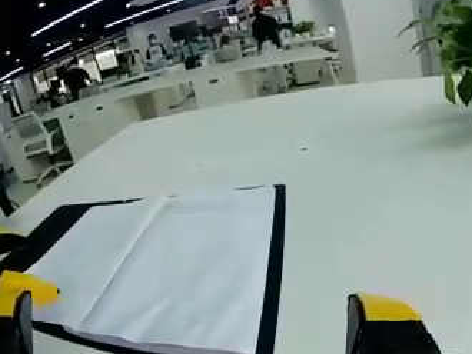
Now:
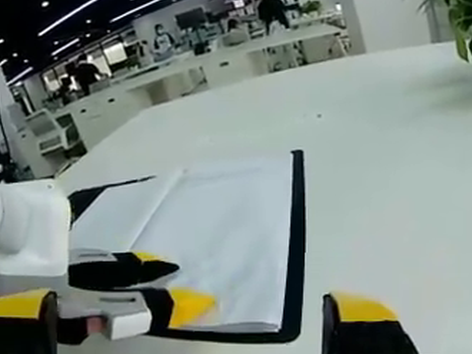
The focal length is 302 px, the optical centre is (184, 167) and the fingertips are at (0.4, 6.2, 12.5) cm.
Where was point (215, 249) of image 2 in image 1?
[195, 277]
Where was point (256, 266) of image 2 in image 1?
[234, 296]
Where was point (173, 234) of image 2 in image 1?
[157, 260]
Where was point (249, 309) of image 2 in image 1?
[225, 338]
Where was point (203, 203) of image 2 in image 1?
[187, 232]
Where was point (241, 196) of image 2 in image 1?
[222, 227]
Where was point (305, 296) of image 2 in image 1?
[279, 326]
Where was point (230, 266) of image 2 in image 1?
[210, 294]
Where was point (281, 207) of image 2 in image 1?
[260, 240]
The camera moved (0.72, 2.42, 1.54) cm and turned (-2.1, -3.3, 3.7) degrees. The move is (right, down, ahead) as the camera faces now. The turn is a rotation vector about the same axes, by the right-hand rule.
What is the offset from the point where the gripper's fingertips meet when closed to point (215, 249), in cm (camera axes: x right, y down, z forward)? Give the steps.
Match in image 1: (195, 277)
Lens distortion: too large to triangulate
Depth by eye ≈ 29.8 cm
Right of the camera ≈ 3.2 cm
Down from the camera ≈ 8.3 cm
Offset = (right, down, depth) - fingertips = (3.2, 8.3, 29.8) - (0.4, 6.2, 12.5) = (2.8, 2.1, 17.3) cm
Between the fingers? no
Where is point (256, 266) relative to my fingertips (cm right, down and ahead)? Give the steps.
Match in image 1: (234, 296)
Lens distortion: too large to triangulate
Depth by eye ≈ 25.5 cm
Right of the camera ≈ 6.5 cm
Down from the camera ≈ 8.9 cm
Offset = (right, down, depth) - fingertips = (6.5, 8.9, 25.5) - (0.4, 6.2, 12.5) = (6.1, 2.7, 13.0) cm
Between the fingers? no
